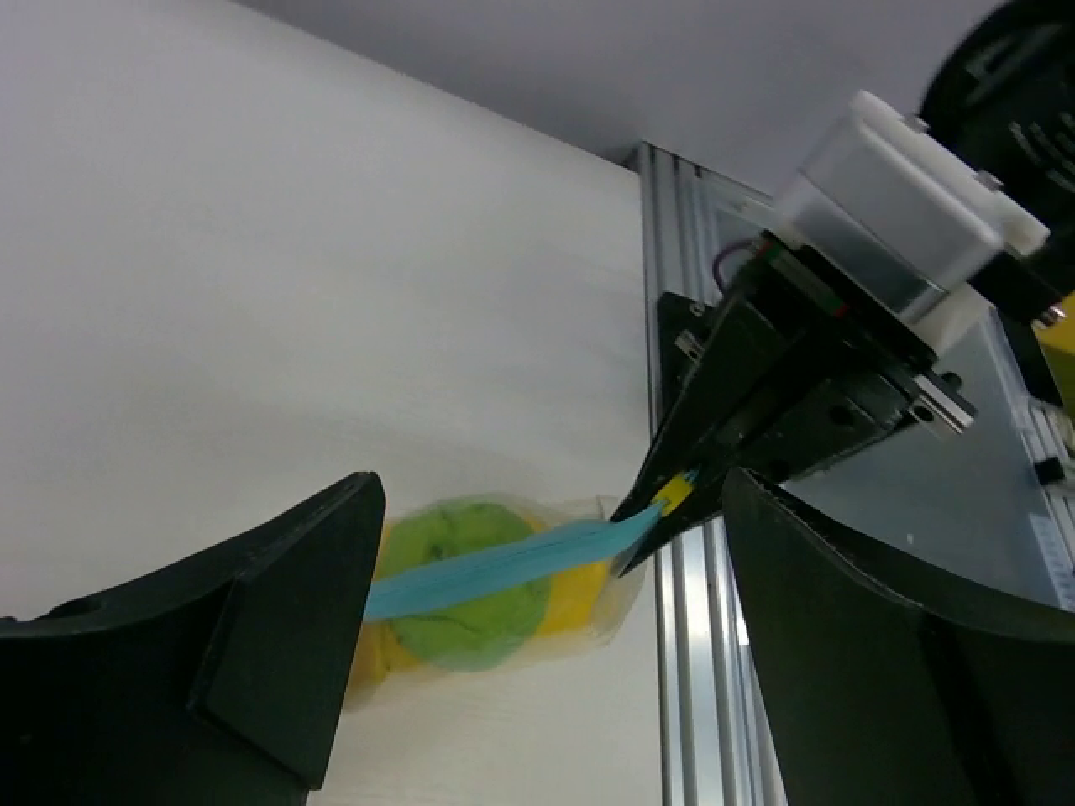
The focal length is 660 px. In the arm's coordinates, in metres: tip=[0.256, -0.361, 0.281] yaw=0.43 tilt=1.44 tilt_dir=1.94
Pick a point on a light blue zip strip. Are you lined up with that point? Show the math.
Light blue zip strip: at (434, 586)
Going straight down, the gripper lands at: (437, 601)
Offset right in the picture ≈ -0.002 m
Offset up in the picture ≈ 0.004 m
Picture right, in the arm's axes = (cos(yaw), sin(yaw)) = (cos(0.43), sin(0.43)) = (0.909, 0.417)
Picture up, in the arm's axes = (-sin(yaw), cos(yaw)) = (-0.417, 0.909)
Move = offset right * picture right + offset up * picture up = -0.002 * (0.909, 0.417) + 0.004 * (-0.417, 0.909) = (-0.003, 0.003) m
Goal = tip + move = (0.256, -0.361) + (-0.003, 0.003) = (0.253, -0.358) m
Length of the move = sqrt((-0.003)^2 + 0.003^2) = 0.004 m
Lined up (within 0.02 m)? 0.004 < 0.02, so yes
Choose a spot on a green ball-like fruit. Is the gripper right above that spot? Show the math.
Green ball-like fruit: at (467, 637)
Going straight down, the gripper lands at: (437, 601)
Offset right in the picture ≈ 0.015 m
Offset up in the picture ≈ -0.009 m
Picture right, in the arm's axes = (cos(yaw), sin(yaw)) = (cos(0.43), sin(0.43)) = (0.909, 0.417)
Picture up, in the arm's axes = (-sin(yaw), cos(yaw)) = (-0.417, 0.909)
Move = offset right * picture right + offset up * picture up = 0.015 * (0.909, 0.417) + (-0.009) * (-0.417, 0.909) = (0.017, -0.002) m
Goal = tip + move = (0.256, -0.361) + (0.017, -0.002) = (0.273, -0.363) m
Length of the move = sqrt(0.017^2 + (-0.002)^2) = 0.017 m
Lined up (within 0.02 m)? 0.017 < 0.02, so yes
